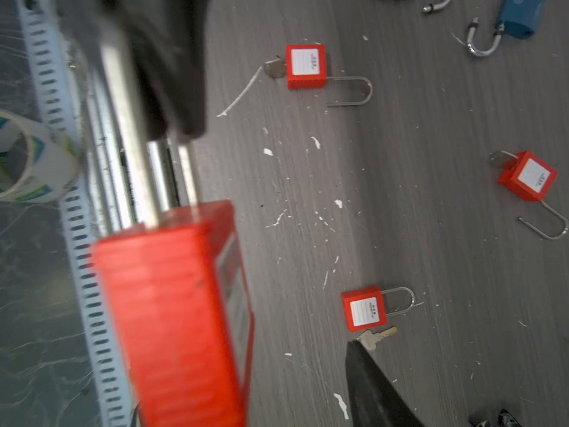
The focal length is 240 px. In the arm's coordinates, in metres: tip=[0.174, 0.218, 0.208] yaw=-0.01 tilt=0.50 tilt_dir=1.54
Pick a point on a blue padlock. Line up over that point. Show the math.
Blue padlock: at (520, 15)
Going straight down, the gripper lands at: (289, 264)
Gap right in the image: about 0.270 m
Gap up in the image: about 0.277 m
Image right, in the arm's axes = (cos(yaw), sin(yaw)) = (cos(-0.01), sin(-0.01)) = (1.000, -0.010)
Image up, in the arm's axes = (-sin(yaw), cos(yaw)) = (0.010, 1.000)
Move = gap right * image right + gap up * image up = 0.270 * (1.000, -0.010) + 0.277 * (0.010, 1.000) = (0.273, 0.274) m
Goal = tip + move = (0.174, 0.218) + (0.273, 0.274) = (0.447, 0.492) m
Distance to move = sqrt(0.273^2 + 0.274^2) = 0.387 m
Lined up before moving (within 0.02 m)? 0.387 >= 0.02, so no
